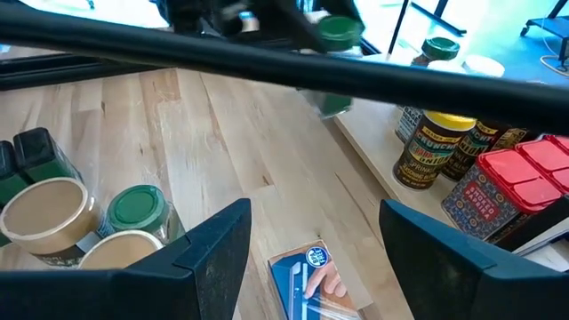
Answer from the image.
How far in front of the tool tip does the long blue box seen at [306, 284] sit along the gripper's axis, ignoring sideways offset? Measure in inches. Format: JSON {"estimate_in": 3.7}
